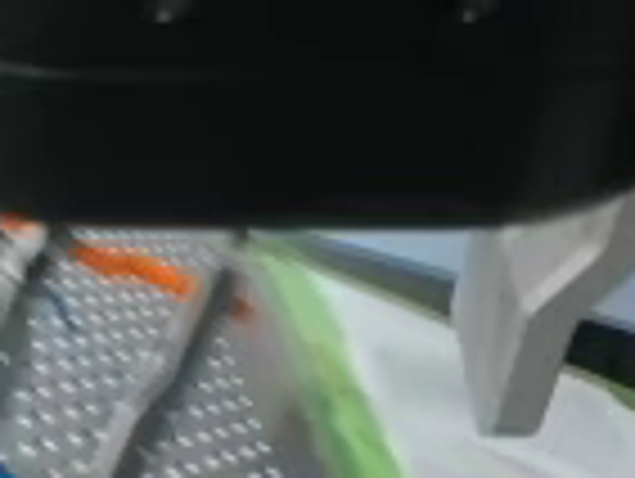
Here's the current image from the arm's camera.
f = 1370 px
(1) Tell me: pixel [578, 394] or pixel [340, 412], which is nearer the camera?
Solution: Pixel [340, 412]
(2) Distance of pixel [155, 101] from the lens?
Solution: ~3.7 inches
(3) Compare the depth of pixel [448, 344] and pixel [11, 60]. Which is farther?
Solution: Pixel [448, 344]
